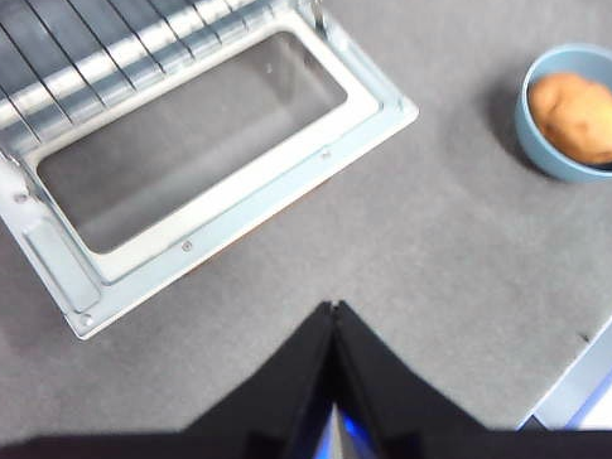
the spot at pixel <377, 300> vs the spot at pixel <466, 87> closest: The spot at pixel <377, 300>
camera depth of the spot at pixel <497, 214>: 47.2 centimeters
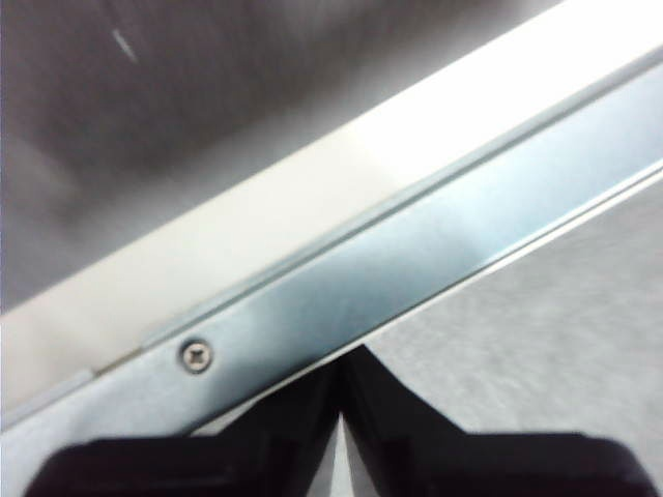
the spot at pixel <585, 48> vs the spot at pixel <563, 385> closest: The spot at pixel <585, 48>
camera depth of the spot at pixel <359, 434>: 9.1 centimeters
